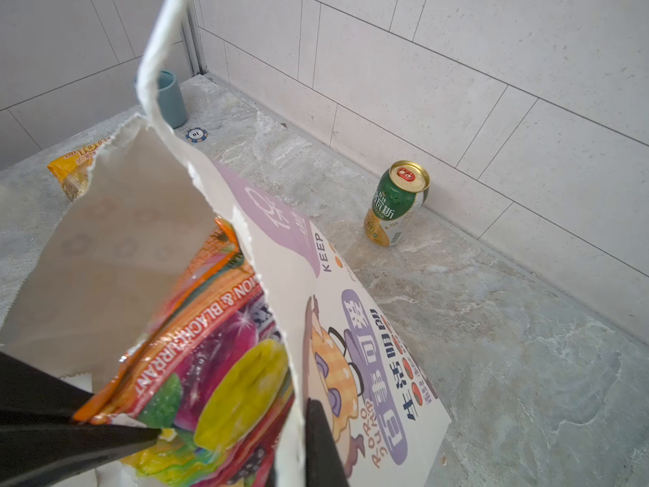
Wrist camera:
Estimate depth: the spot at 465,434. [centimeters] Its depth is about 32.0 cm.
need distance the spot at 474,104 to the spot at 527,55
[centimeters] ~6.7 cm
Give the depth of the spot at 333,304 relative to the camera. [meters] About 0.169 m from the camera.
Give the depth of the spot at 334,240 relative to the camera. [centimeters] Close to 44.5 cm.
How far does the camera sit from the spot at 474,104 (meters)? About 0.402 m from the camera.
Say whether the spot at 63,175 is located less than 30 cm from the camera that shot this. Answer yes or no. No
